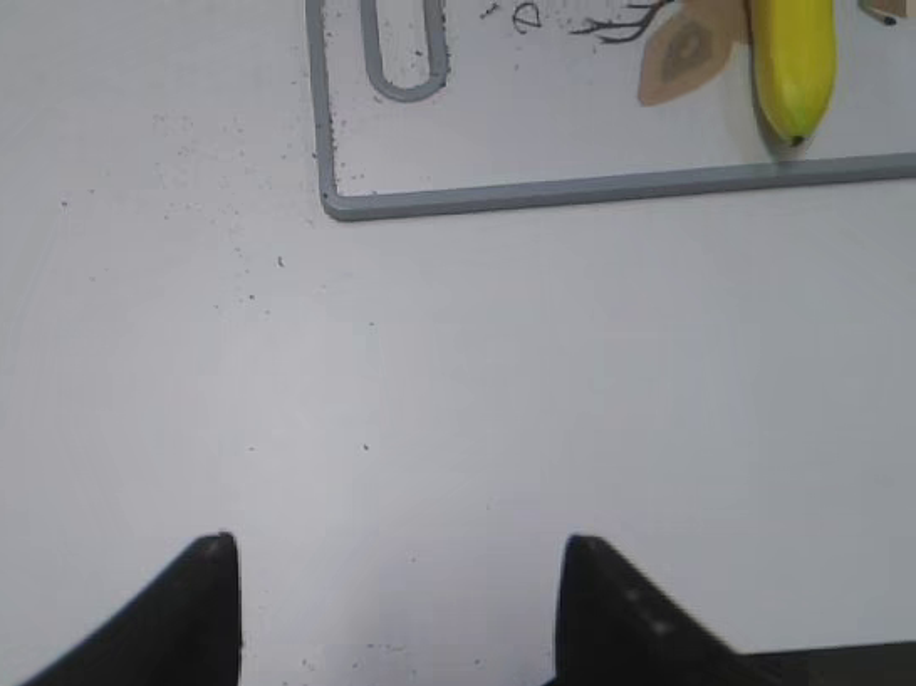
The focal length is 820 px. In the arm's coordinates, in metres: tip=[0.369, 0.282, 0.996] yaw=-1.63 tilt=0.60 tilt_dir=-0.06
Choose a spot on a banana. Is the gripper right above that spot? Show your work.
Banana: pixel (794, 41)
Going straight down, the gripper lands at: (390, 591)
Error right in the picture ≈ 0.176 m
Error up in the picture ≈ 0.238 m
Picture right, in the arm's axes = (cos(yaw), sin(yaw)) = (cos(-1.63), sin(-1.63)) = (-0.059, -0.998)
Picture up, in the arm's axes = (-sin(yaw), cos(yaw)) = (0.998, -0.059)
Move = error right · picture right + error up · picture up = 0.176 · (-0.059, -0.998) + 0.238 · (0.998, -0.059) = (0.227, -0.190) m
New position = tip + move = (0.369, 0.282) + (0.227, -0.190) = (0.596, 0.092) m
Length of the move = √(0.227² + (-0.190)²) = 0.296 m
Lined up (within 0.02 m)? 0.296 ≥ 0.02, so no
